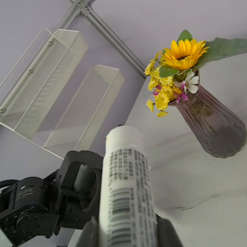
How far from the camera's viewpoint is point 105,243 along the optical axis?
0.078 m

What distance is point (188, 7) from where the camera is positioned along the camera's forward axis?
0.602 m

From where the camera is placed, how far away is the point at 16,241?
33.2 cm

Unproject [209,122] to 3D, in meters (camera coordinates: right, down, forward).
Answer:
(0.173, -0.003, 0.434)

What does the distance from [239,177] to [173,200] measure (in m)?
0.163

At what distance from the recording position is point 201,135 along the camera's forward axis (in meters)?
0.463

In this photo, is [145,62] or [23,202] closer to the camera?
[23,202]

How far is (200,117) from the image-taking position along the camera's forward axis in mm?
429

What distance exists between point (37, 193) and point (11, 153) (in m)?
0.413

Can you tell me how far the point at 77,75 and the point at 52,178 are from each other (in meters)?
0.478

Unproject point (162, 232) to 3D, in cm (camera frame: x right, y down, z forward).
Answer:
(1.4, 3.7, 8.1)

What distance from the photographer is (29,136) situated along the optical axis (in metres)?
0.593

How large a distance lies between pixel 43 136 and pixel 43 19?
0.376 meters

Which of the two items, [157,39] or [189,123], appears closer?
[189,123]

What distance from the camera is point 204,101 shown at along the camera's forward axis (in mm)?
415

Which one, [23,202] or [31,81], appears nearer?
[23,202]

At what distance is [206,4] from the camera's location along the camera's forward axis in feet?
1.865

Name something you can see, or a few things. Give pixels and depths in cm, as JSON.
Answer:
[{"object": "glue stick", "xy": [125, 175], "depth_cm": 9.5}]
